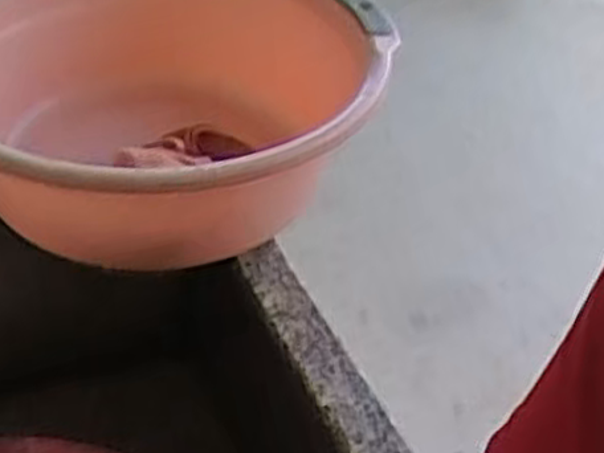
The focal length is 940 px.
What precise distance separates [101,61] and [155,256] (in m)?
0.230

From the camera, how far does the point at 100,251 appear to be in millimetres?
602

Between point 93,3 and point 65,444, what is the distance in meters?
0.341

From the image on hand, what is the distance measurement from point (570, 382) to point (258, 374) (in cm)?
53.4

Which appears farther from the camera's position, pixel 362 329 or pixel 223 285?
pixel 362 329

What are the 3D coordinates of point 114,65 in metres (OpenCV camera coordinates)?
(-0.154, -0.133, 0.765)

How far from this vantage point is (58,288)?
74.4 cm

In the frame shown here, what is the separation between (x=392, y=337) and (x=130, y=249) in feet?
3.941

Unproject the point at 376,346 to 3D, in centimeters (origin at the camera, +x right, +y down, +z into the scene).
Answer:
(13.1, 21.6, 174.7)

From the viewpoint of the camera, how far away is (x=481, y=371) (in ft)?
5.488

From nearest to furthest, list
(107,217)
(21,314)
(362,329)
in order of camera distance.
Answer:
(107,217)
(21,314)
(362,329)

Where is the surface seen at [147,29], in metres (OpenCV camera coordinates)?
(-0.122, -0.157, 0.742)

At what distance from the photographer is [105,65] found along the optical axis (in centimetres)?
76.9

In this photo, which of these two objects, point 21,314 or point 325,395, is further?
point 21,314

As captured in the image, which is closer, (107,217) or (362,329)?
(107,217)

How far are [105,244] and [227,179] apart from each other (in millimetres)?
97

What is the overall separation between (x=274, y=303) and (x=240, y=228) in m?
0.056

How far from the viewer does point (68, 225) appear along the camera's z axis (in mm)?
573

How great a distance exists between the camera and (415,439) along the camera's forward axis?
155.5 centimetres

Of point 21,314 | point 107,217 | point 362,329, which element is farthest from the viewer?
point 362,329

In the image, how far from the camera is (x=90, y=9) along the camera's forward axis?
73.3 centimetres

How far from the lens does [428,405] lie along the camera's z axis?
159.5 cm

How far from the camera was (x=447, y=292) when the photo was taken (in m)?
1.820
